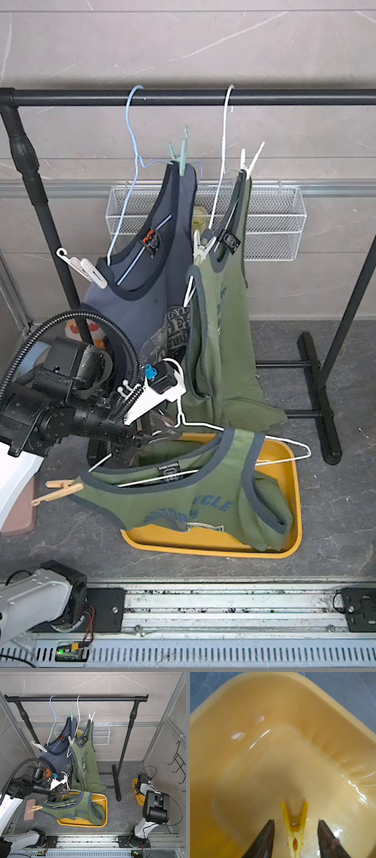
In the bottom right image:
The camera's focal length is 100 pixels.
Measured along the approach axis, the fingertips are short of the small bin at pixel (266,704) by 52 mm.
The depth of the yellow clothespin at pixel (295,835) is 108 mm.
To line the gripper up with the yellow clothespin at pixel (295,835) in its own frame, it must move 21 mm down.
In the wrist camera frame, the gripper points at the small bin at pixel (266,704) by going up.
